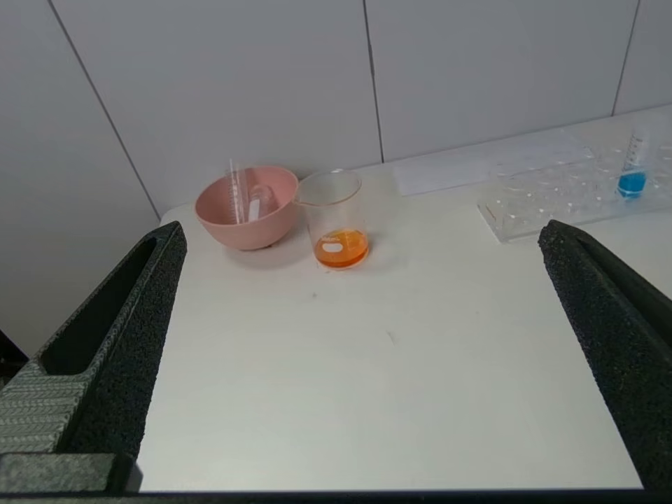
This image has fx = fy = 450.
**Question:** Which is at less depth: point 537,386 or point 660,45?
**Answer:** point 537,386

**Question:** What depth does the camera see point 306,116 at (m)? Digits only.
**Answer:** 0.705

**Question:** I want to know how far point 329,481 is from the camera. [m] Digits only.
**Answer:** 0.386

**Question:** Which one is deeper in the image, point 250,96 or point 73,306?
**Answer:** point 73,306

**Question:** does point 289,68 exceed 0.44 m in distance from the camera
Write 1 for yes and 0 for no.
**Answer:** 1

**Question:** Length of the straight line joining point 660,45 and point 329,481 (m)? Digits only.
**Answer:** 0.783

